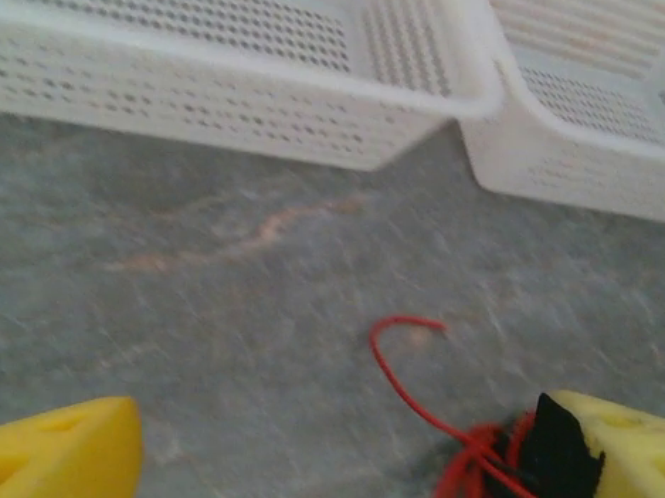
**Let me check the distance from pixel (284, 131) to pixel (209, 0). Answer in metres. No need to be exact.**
Roughly 0.18 m in a straight line.

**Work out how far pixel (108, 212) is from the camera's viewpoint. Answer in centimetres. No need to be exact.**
It's roughly 31 cm from the lens.

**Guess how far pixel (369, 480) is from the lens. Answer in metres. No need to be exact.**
Approximately 0.29 m.

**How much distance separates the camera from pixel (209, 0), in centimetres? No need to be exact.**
About 44 cm.

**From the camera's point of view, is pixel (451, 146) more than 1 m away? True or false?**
False

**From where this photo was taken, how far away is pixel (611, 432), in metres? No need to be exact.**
0.08 m from the camera.

